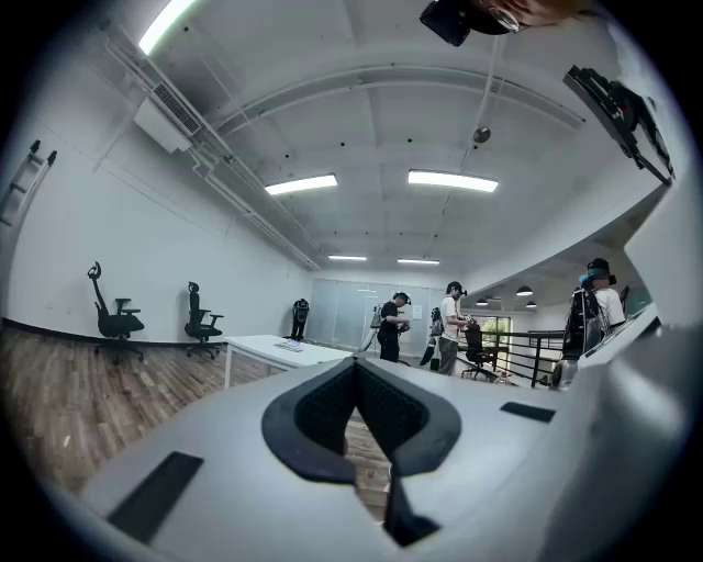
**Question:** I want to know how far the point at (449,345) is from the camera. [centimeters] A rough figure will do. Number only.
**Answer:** 180

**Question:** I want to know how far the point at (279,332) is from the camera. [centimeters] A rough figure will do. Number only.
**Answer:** 462

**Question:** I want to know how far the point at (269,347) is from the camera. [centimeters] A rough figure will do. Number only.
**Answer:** 111

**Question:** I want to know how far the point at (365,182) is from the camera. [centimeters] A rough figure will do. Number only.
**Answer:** 305

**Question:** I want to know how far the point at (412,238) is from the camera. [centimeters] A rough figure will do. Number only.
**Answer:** 486

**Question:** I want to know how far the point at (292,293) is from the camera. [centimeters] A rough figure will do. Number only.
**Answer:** 522

